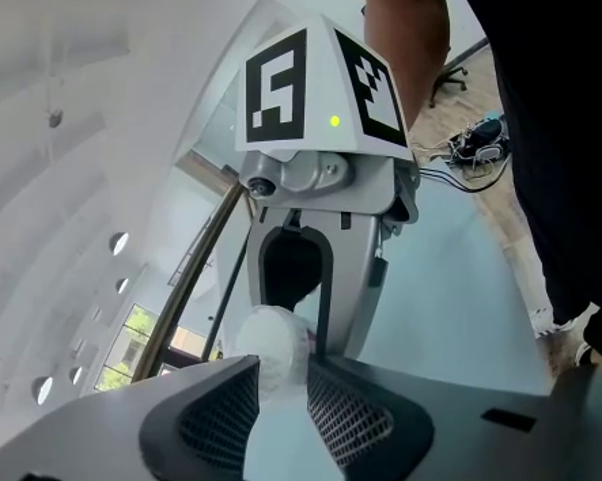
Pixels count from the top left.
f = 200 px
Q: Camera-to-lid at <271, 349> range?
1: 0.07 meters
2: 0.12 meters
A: 2: 0.12 meters
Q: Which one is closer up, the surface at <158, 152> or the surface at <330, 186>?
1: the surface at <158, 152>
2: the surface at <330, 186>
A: 2: the surface at <330, 186>
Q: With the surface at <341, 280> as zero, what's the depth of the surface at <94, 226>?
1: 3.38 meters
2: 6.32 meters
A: 1: 3.38 meters
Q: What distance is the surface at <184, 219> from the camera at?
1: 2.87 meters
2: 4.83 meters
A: 2: 4.83 meters
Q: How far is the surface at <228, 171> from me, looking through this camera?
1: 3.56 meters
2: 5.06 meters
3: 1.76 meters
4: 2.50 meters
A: 1: 3.56 meters
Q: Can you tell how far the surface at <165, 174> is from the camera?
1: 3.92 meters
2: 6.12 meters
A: 1: 3.92 meters
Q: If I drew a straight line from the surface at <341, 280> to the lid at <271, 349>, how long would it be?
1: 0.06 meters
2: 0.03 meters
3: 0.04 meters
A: 1: 0.06 meters
